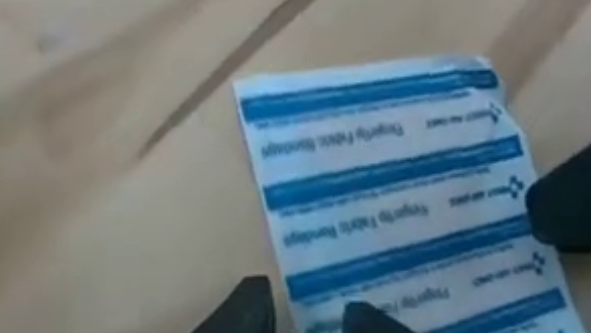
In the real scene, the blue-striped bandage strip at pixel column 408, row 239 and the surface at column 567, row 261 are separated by 1.6 in, point to point.
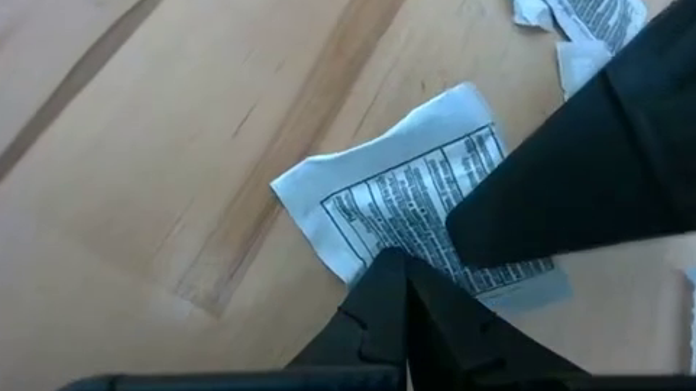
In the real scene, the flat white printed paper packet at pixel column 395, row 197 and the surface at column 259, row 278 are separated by 1.4 in, point to point.
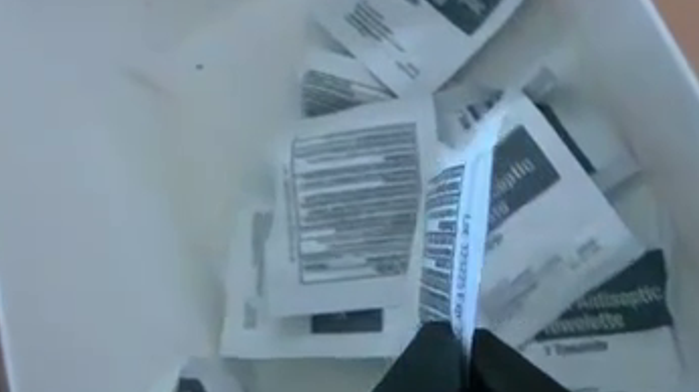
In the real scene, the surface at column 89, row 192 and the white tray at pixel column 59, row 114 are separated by 0.8 in, point to point.
